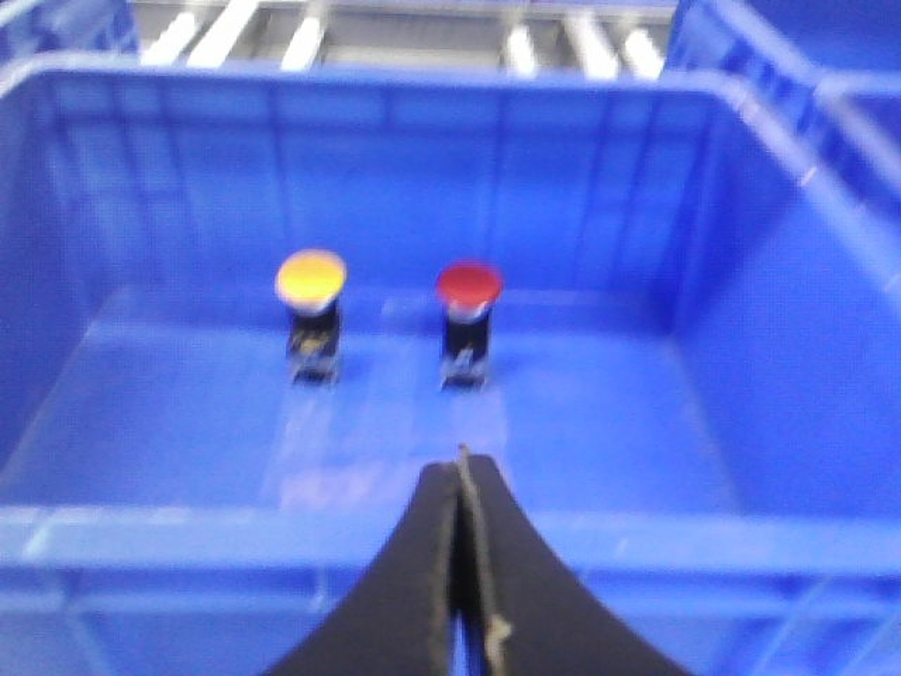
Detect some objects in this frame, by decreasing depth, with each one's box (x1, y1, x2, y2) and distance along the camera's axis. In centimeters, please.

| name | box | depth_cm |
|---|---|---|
| blue plastic bin | [667, 0, 901, 131] | 73.3 |
| blue plastic bin | [0, 56, 901, 676] | 48.2 |
| bottle with red cap | [436, 261, 503, 387] | 40.4 |
| bottle with yellow cap | [276, 249, 346, 382] | 40.0 |

